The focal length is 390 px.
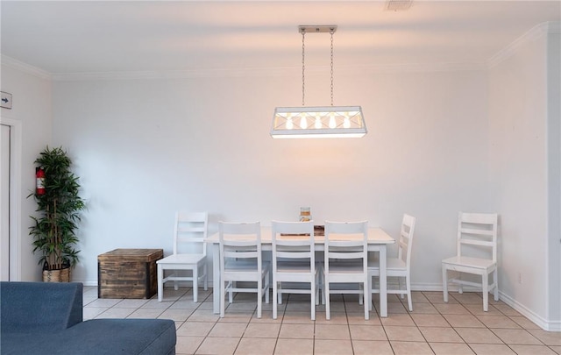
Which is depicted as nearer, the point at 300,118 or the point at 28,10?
the point at 28,10

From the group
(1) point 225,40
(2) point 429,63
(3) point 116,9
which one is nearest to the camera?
(3) point 116,9

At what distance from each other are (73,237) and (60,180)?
0.72m

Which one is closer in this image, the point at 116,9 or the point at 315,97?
the point at 116,9

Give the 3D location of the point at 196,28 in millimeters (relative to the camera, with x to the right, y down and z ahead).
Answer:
(-727, -1294, 3410)

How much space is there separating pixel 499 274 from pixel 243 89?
11.5 feet

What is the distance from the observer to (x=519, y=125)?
3.79 m

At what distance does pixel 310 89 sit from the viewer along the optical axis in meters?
4.63

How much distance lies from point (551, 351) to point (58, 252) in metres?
4.97

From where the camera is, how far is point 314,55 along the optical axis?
4176mm

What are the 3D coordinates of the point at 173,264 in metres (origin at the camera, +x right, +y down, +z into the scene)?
(-1.12, 0.92, 4.15)

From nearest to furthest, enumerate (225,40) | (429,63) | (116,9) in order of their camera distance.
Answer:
(116,9), (225,40), (429,63)

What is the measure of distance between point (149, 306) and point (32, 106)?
272 centimetres

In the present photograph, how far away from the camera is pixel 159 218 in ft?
15.7

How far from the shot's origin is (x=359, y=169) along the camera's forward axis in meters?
4.56

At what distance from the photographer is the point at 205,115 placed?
15.5ft

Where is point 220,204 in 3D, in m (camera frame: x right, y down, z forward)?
(-0.72, 0.33, 4.71)

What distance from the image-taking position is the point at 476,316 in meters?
3.64

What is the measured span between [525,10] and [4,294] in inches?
166

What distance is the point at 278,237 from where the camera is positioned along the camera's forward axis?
3.86 m

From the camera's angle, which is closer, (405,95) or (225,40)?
(225,40)

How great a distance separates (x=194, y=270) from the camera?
4.13m

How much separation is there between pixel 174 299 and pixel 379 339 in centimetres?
221
